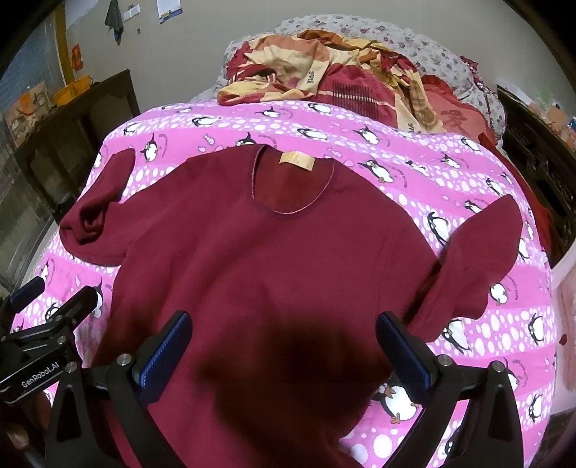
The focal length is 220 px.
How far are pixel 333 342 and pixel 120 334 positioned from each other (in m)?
0.222

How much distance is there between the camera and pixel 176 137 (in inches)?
12.32

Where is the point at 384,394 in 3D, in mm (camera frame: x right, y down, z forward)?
(94, 137, 158)

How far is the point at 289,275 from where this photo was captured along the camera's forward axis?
0.228m

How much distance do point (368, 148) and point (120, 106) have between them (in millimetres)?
1928

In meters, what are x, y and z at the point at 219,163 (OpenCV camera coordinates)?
(-0.093, -0.120, 0.290)

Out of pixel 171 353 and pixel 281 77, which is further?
pixel 281 77

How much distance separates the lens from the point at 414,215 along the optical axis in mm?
248

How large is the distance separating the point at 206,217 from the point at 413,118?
709mm

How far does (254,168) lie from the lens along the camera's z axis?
0.926 feet

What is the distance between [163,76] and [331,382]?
1779mm

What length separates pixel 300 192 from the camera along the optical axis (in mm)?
263

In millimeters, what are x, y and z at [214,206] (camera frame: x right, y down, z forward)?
(-90, -54, 272)

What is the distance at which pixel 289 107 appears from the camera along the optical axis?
39.1 centimetres

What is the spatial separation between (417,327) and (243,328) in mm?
159

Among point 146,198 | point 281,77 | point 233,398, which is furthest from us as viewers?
point 281,77

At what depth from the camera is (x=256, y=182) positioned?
0.277 metres

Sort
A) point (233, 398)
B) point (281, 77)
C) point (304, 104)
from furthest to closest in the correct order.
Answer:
point (281, 77) → point (304, 104) → point (233, 398)

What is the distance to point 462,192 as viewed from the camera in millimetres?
287

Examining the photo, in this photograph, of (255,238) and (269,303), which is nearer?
(269,303)

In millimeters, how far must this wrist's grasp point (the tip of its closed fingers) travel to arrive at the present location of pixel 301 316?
86

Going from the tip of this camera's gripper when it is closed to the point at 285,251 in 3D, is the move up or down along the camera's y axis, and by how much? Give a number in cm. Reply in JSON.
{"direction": "up", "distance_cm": 3.2}

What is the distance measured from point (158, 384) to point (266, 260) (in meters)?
0.178

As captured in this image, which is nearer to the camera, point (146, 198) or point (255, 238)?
point (255, 238)

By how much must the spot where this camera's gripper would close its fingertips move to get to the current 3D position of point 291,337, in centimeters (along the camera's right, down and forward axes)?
(0.5, 4.8, 6.8)

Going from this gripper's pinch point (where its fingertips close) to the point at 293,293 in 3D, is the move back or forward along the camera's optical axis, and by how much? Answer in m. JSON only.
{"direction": "forward", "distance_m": 0.090}

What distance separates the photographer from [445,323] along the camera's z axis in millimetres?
149
